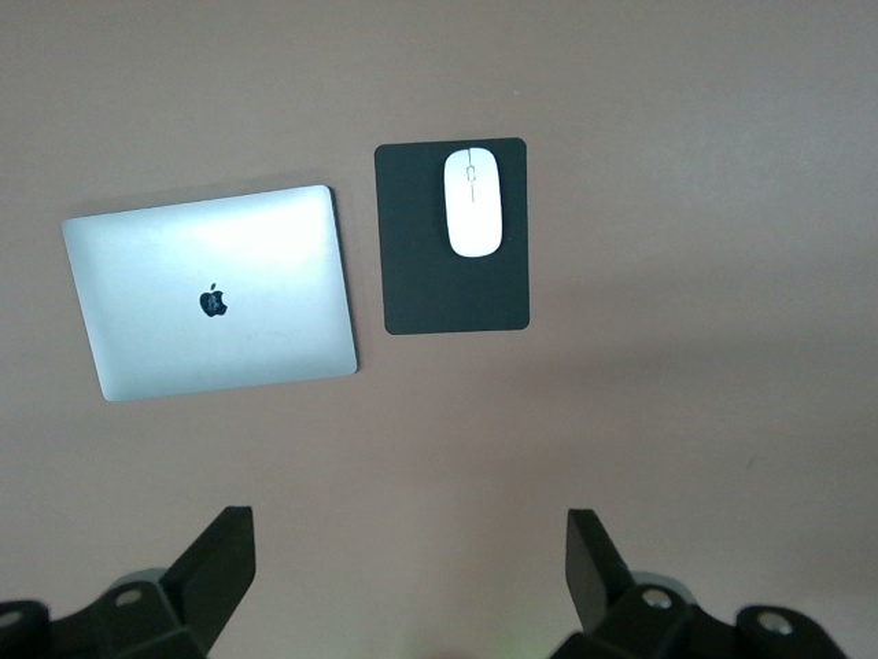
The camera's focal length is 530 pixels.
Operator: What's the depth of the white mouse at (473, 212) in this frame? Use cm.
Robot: 56.5 cm.
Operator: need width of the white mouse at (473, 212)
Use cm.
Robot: 5.7 cm.
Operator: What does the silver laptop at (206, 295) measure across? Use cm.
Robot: 21.4 cm.
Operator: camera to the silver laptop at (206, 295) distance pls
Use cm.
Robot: 60.3 cm.
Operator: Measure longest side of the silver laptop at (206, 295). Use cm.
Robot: 30.9 cm.
